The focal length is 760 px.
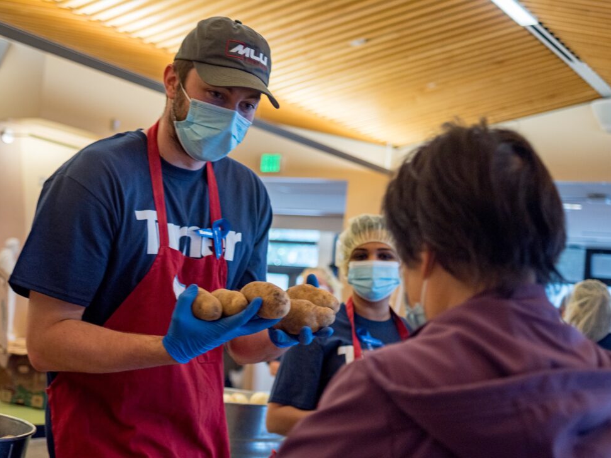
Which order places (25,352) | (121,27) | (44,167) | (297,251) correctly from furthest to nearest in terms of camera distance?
(297,251), (44,167), (121,27), (25,352)

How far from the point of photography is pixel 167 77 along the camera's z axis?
1916 mm

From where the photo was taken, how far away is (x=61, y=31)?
181 inches

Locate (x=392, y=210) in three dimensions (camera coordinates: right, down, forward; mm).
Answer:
(129, -27, 1117)

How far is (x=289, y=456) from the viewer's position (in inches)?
39.9

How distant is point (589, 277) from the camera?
1413 centimetres

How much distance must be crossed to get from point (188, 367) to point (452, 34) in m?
4.39

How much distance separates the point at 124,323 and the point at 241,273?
387 mm

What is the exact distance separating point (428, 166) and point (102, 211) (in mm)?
774

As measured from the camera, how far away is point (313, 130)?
8141mm

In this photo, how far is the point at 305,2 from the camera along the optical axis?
15.5 ft

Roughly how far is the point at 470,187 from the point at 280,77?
5.28m

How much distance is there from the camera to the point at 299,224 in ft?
41.6

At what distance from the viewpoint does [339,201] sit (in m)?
11.3

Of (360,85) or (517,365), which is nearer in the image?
(517,365)

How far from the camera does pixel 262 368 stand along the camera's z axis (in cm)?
944

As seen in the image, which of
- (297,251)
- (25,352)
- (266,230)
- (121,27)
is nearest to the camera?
(266,230)

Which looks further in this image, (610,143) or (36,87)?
(610,143)

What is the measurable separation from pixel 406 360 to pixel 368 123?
23.0 feet

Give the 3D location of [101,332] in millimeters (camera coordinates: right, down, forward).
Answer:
(-404, 205, 1499)

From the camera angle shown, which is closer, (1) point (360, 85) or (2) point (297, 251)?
(1) point (360, 85)

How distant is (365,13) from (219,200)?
3463 millimetres

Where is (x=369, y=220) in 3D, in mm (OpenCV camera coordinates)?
(266, -35, 3137)
